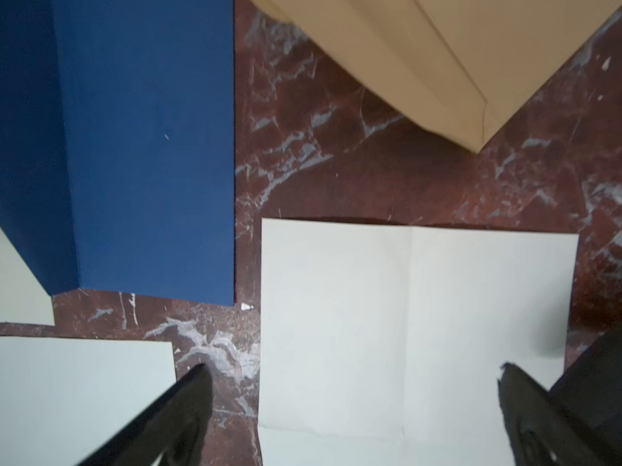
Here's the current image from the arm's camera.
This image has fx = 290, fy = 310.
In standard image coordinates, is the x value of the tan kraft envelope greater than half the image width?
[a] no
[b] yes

[b] yes

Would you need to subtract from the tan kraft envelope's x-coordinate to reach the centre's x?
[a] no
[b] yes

[b] yes

